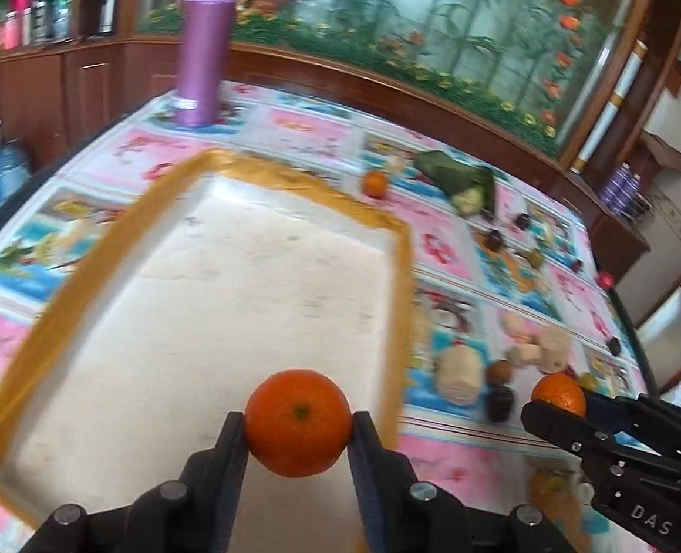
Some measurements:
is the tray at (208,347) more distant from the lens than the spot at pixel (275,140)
no

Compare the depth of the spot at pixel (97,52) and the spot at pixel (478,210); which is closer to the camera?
the spot at pixel (478,210)

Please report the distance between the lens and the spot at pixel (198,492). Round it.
7 centimetres

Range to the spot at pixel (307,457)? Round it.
10 centimetres

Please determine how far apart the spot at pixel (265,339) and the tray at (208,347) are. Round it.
4 centimetres

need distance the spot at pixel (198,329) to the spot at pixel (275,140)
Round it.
32 centimetres

